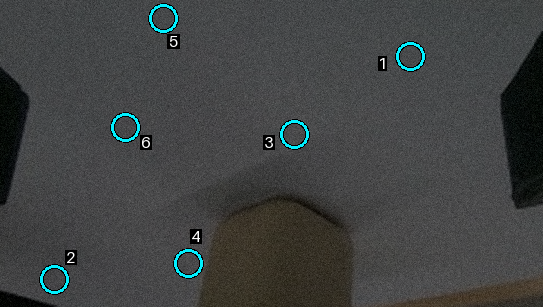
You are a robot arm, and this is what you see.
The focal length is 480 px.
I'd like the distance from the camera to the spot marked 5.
218 mm.
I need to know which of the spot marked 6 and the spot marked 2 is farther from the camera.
The spot marked 2.
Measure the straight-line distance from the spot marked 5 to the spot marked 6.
89 mm.
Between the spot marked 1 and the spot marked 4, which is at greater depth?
The spot marked 4.
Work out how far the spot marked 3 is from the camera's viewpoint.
272 mm.
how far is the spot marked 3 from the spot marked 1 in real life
82 mm.
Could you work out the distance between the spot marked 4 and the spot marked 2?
168 mm.
